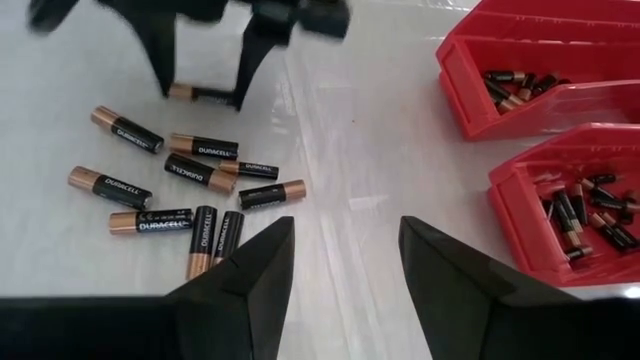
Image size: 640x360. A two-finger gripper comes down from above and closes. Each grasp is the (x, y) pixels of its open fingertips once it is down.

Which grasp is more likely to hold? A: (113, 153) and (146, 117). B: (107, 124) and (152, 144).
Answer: A

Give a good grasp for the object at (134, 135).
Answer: [[114, 153], [145, 117]]

